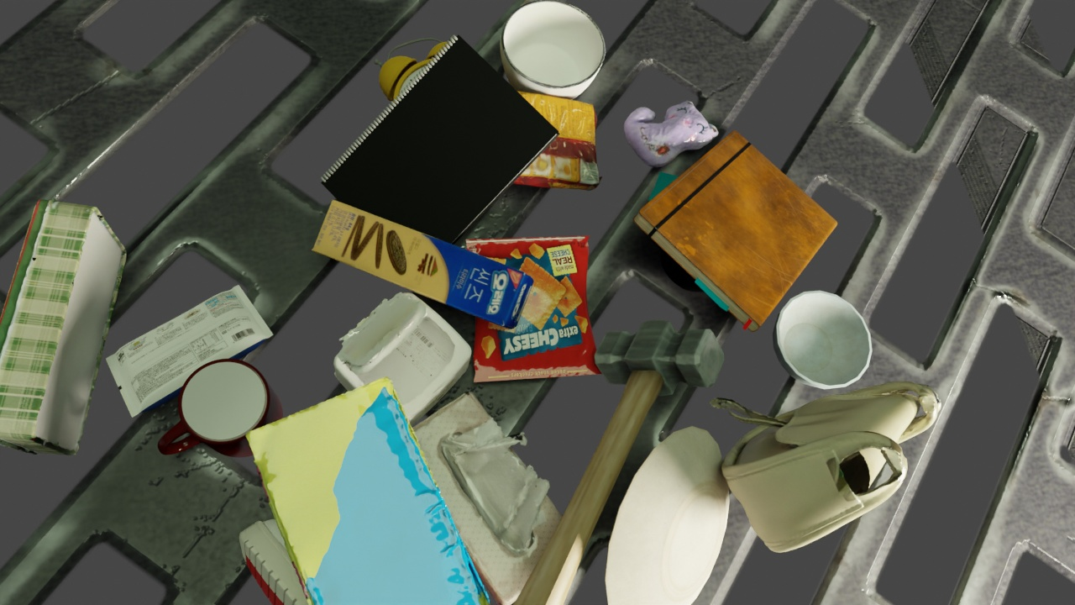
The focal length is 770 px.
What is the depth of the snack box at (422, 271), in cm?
74.3
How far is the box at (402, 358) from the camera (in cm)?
70.1
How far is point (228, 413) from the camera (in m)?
0.641
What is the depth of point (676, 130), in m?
0.863
